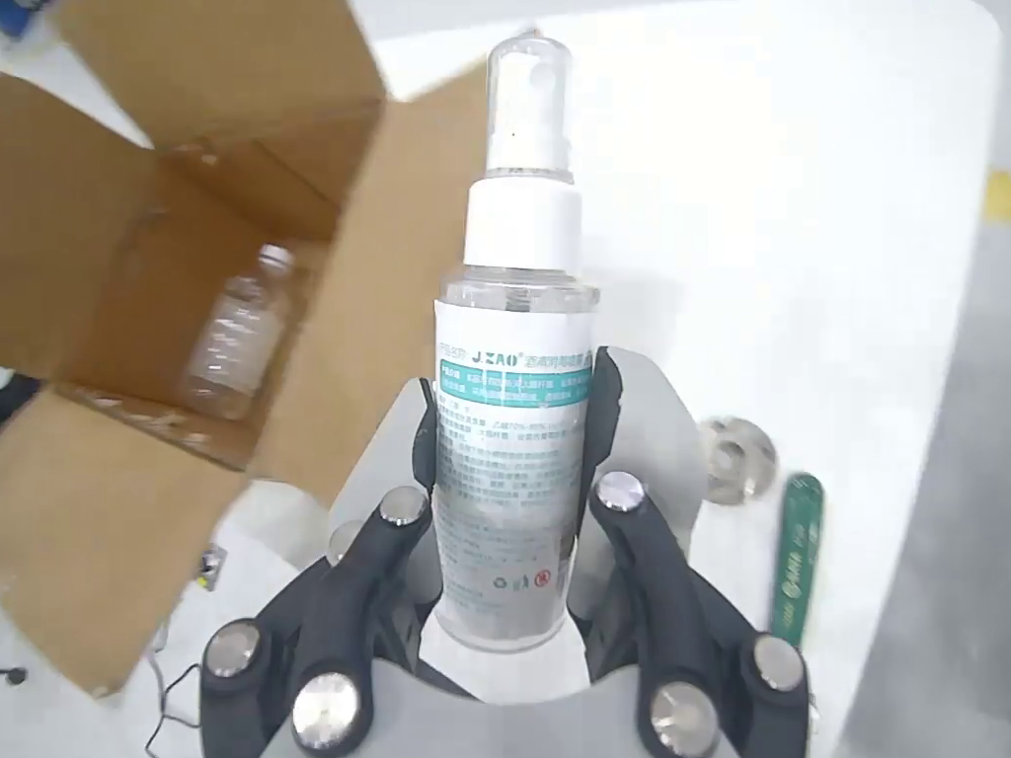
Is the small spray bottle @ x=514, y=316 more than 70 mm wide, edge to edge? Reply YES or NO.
NO

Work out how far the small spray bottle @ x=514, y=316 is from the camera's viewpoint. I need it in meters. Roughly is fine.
About 0.10 m

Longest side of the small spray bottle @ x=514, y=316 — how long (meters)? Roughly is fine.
About 0.14 m

